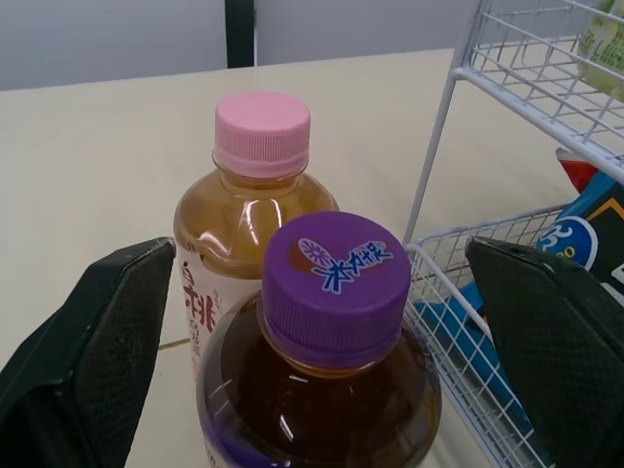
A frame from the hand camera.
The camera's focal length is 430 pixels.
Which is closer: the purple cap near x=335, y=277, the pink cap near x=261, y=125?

The purple cap is the nearer one.

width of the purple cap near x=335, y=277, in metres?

That'd be about 0.025 metres.

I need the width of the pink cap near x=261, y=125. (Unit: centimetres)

I'd say 2.8 centimetres.

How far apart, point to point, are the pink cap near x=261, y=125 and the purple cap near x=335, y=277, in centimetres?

Just about 6.4 centimetres.

